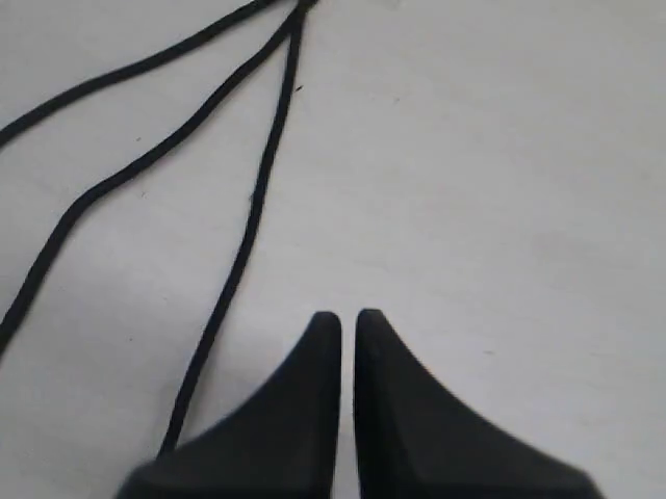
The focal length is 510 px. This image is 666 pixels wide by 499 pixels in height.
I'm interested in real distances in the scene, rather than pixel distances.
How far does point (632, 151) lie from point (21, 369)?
0.379 meters

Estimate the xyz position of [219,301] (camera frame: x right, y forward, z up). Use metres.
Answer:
(-0.060, 0.273, -0.039)

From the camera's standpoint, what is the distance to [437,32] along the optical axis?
13.71 inches

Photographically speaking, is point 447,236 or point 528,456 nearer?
point 528,456

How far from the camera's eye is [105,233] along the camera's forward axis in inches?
10.96

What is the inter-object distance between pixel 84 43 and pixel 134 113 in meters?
0.056

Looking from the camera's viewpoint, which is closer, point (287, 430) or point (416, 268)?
point (287, 430)

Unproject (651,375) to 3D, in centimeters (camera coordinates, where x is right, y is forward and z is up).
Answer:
(18.3, 29.5, -8.4)

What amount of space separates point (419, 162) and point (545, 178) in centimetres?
8.1

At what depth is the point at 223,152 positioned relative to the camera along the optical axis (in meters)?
0.301

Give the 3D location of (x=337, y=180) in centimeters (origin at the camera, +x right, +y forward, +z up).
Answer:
(0.3, 30.6, 2.9)

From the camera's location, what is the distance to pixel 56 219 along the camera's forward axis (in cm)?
27.7

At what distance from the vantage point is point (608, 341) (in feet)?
0.977

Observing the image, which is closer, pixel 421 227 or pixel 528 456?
pixel 528 456

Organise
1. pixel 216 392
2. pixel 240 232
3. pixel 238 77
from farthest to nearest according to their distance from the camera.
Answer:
pixel 238 77 > pixel 240 232 > pixel 216 392

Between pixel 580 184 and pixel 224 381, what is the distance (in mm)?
245

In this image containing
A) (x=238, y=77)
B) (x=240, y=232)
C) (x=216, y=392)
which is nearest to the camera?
(x=216, y=392)

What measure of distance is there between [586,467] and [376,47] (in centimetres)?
27.6

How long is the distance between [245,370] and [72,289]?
9.9 cm

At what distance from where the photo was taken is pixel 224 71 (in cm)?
31.7

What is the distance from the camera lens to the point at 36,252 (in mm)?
271

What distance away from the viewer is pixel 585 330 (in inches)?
11.73

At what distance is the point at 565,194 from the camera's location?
0.323 metres
